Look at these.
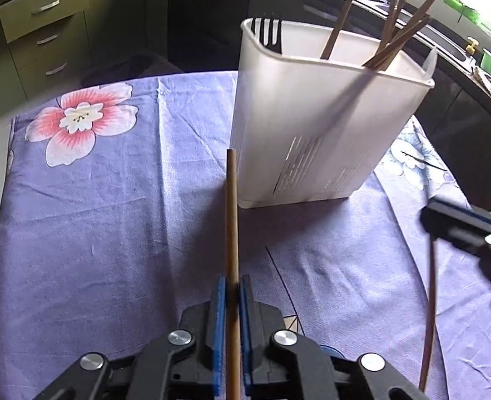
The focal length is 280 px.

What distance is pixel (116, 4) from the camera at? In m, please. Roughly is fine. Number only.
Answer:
1.25
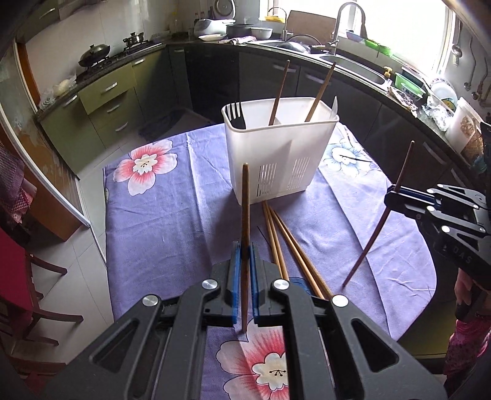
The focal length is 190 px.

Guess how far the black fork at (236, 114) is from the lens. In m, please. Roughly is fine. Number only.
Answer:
0.23
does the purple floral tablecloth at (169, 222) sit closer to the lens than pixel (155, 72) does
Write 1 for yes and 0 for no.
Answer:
1
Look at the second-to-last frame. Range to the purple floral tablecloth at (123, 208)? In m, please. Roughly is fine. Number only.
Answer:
0.25
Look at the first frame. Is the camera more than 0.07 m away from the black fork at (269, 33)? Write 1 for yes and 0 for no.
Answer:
1
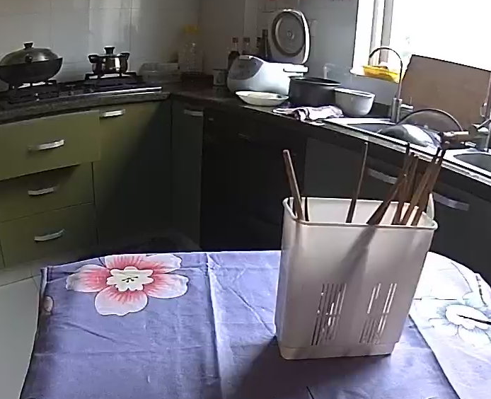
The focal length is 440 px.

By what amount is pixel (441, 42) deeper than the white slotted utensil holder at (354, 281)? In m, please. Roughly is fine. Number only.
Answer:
1.25
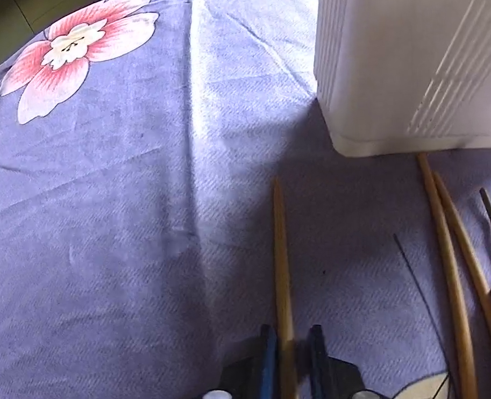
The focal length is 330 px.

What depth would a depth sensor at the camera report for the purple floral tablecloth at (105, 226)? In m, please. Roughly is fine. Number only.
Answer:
0.16
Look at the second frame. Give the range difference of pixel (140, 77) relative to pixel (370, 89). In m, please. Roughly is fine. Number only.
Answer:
0.67
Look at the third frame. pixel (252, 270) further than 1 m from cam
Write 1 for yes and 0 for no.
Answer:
0
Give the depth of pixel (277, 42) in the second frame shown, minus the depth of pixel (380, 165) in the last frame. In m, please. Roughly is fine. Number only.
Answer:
0.77
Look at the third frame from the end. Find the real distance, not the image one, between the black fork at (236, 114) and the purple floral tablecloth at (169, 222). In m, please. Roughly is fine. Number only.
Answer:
0.21
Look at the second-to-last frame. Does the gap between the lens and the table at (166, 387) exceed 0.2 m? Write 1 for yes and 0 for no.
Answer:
1
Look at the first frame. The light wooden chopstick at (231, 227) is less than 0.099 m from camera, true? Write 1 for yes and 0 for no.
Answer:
0
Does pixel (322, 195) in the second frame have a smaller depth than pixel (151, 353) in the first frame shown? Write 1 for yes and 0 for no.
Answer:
0
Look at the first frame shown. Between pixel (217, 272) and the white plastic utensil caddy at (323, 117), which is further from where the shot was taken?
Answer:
pixel (217, 272)
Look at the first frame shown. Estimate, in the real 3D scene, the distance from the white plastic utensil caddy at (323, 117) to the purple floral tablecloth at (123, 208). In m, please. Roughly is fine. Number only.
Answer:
0.19
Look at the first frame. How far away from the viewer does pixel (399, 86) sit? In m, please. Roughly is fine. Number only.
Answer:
0.16
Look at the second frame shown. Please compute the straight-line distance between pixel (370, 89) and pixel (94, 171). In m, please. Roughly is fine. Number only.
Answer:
2.13
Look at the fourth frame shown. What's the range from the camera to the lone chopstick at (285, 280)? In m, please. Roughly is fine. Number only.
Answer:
0.13
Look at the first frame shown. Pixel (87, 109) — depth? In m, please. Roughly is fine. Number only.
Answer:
0.33
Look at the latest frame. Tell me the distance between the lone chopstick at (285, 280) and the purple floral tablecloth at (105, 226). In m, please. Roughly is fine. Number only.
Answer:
0.09
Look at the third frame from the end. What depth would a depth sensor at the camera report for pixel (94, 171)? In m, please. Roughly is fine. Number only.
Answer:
1.38
